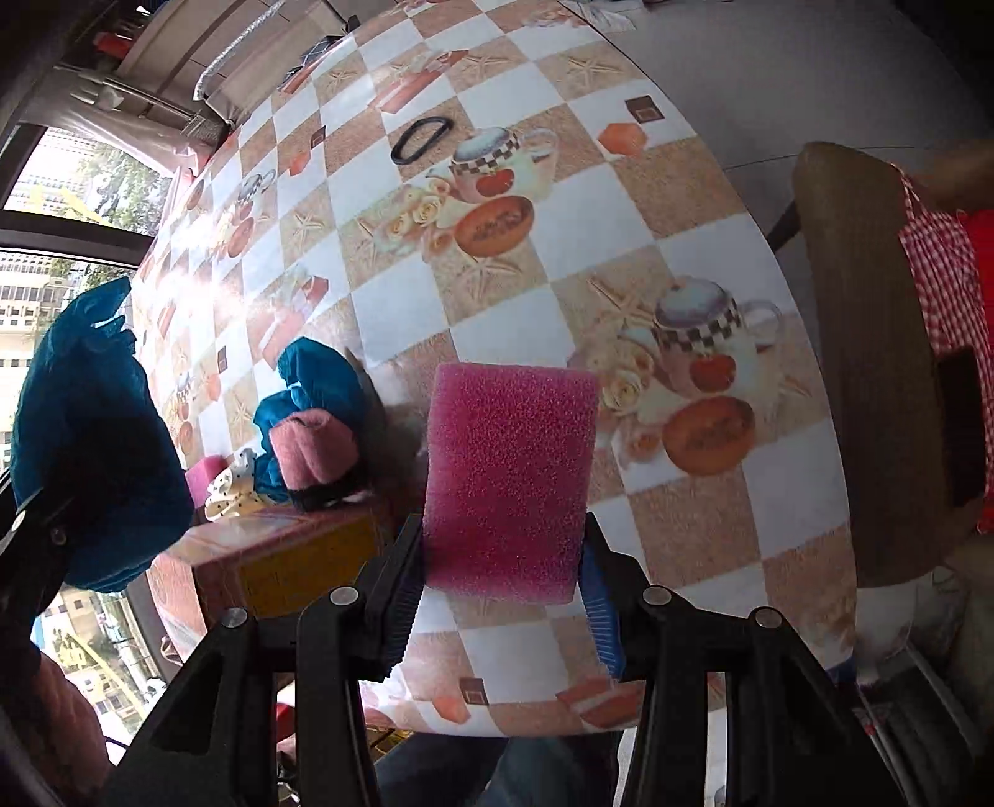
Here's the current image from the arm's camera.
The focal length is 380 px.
Operator: Which way, left or right, should the pink sponge at (x=510, y=478) be dragged across the image to reach the box at (x=280, y=553)?
(A) left (B) right
Robot: A
Operator: is the pink sponge at (x=510, y=478) too wide for a gripper opening of 75 mm?
(A) Yes (B) No
Robot: B
Operator: If the robot picked up the box at (x=280, y=553) and carried it to the pink sponge at (x=510, y=478), would that object end up farther from the camera or closer to it than where it started?
(A) farther (B) closer
Robot: B
